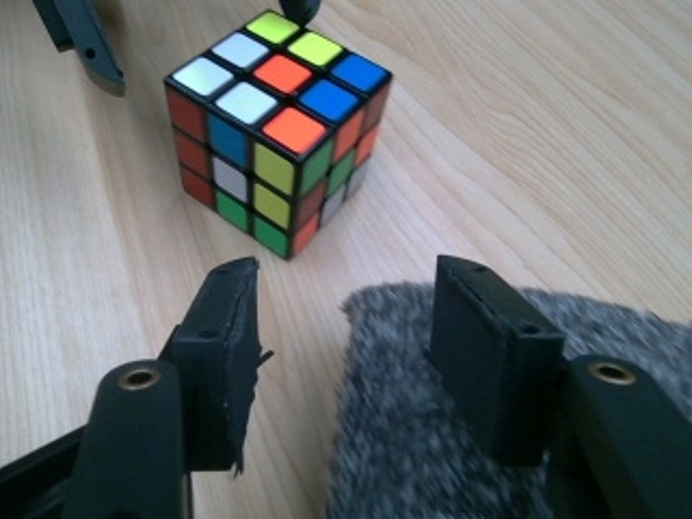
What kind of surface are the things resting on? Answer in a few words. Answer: Light wood-grain surface
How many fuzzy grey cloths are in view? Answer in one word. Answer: One
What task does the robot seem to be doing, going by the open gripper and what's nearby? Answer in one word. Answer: Grasping
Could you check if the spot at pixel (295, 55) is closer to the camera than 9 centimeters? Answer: no
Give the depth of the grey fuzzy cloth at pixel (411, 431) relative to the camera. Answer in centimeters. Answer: roughly 12.7 centimeters
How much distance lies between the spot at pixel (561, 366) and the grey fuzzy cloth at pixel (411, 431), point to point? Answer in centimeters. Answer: roughly 6.3 centimeters
